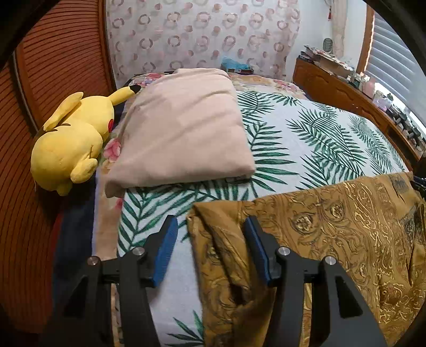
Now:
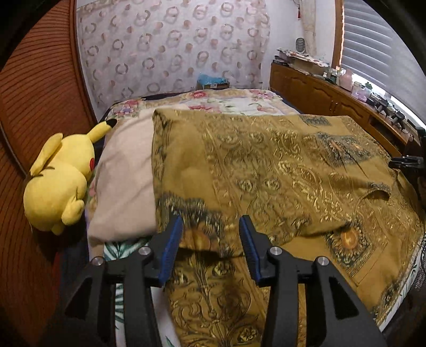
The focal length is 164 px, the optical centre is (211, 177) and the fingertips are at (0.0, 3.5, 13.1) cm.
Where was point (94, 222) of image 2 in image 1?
[119, 163]
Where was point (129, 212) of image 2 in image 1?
[166, 152]
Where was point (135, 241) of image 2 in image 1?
[167, 189]
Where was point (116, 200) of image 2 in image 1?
[150, 140]
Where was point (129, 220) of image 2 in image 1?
[165, 161]
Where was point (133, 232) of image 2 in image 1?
[168, 176]
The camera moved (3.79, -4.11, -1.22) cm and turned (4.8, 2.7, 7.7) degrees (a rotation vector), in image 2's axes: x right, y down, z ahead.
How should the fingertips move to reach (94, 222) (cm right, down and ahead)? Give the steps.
Match in image 1: (119, 163)
Lens distortion: too large to triangulate
Depth ≈ 14.9 cm
Right of the camera ≈ -13.5 cm
Down from the camera ≈ 5.2 cm
From the fingertips = (right, down, depth) - fingertips = (-13.5, 5.2, 14.9) - (0.0, 3.5, 13.1) = (-13.5, 1.7, 1.8) cm
Between the fingers? no
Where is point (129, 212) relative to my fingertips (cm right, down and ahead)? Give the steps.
Match in image 1: (166, 152)
Lens distortion: too large to triangulate
Depth ≈ 15.3 cm
Right of the camera ≈ -8.6 cm
Down from the camera ≈ 3.6 cm
From the fingertips = (right, down, depth) - fingertips = (-8.6, 3.6, 15.3) - (0.0, 3.5, 13.1) = (-8.6, 0.1, 2.2) cm
Between the fingers? no
